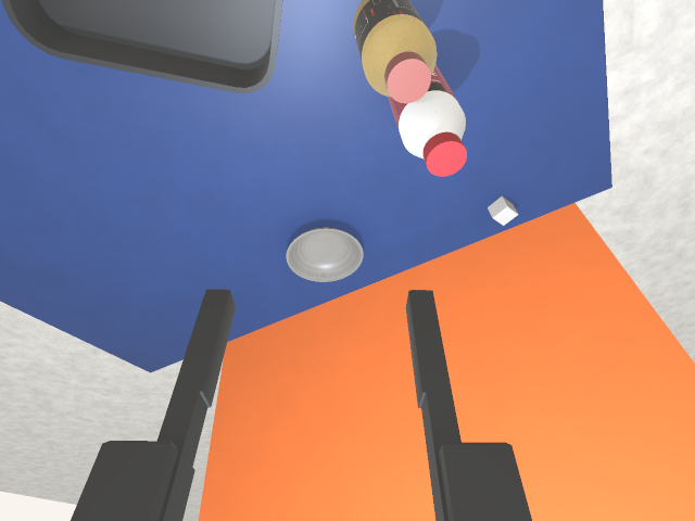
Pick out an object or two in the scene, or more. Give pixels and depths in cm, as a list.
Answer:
- block (502, 211): 49.5 cm
- bowl (324, 255): 55.5 cm
- bottle (394, 49): 27.2 cm

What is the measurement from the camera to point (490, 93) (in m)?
0.406

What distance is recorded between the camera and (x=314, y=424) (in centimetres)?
74.1

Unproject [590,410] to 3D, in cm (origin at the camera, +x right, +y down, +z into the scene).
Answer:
(33.3, 20.6, 54.4)

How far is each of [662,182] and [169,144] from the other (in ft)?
5.730

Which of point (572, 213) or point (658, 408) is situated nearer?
point (658, 408)

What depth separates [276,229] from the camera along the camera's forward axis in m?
0.518

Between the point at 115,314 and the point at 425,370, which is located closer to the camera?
the point at 425,370

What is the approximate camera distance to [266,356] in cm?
90.6

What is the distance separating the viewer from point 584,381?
0.568m

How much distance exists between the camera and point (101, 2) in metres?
0.322

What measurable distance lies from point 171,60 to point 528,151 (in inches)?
15.13

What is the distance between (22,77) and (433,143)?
37.6 centimetres

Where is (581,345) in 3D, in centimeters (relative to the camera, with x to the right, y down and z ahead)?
(35.3, 12.8, 59.8)

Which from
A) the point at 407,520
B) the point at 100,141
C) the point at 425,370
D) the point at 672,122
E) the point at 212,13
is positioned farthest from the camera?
the point at 672,122

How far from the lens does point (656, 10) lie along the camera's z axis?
105.2cm

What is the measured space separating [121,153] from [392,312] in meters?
0.553

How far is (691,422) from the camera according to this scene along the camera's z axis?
487mm
